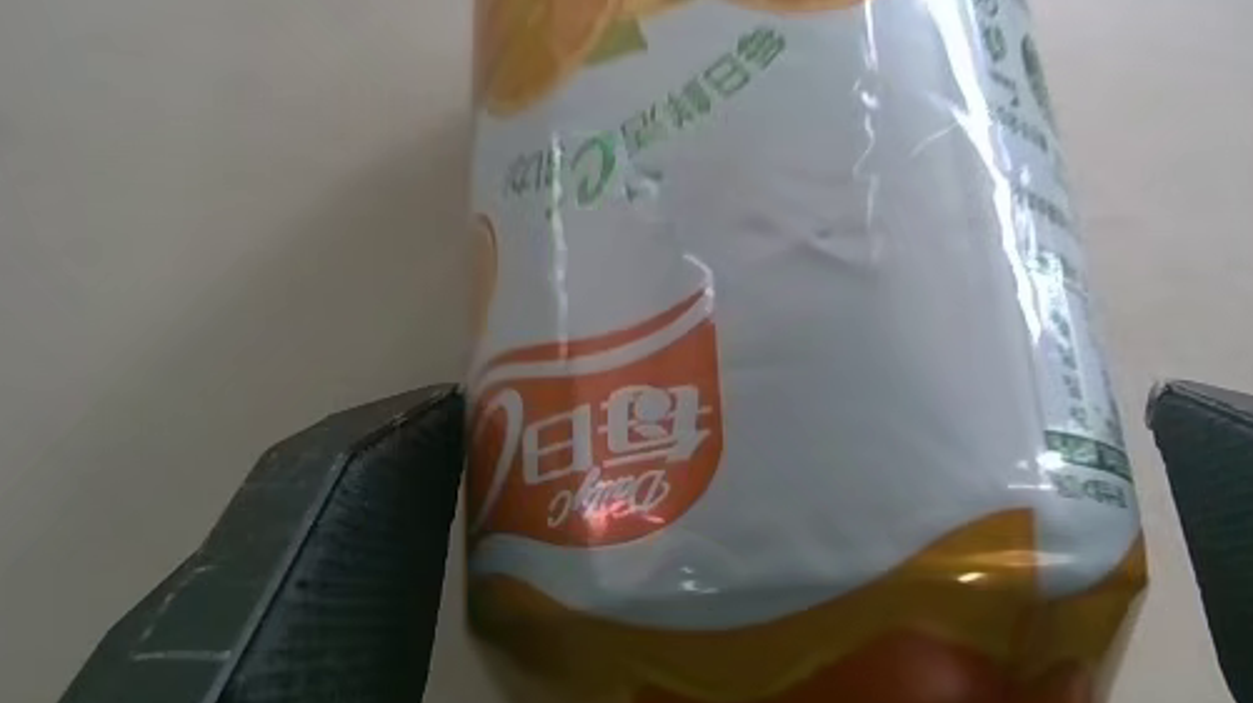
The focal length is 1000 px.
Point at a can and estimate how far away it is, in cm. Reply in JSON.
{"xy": [809, 546], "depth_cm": 6.9}
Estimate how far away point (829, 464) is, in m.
0.071
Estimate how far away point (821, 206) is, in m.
0.078
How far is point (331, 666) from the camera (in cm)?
6.9
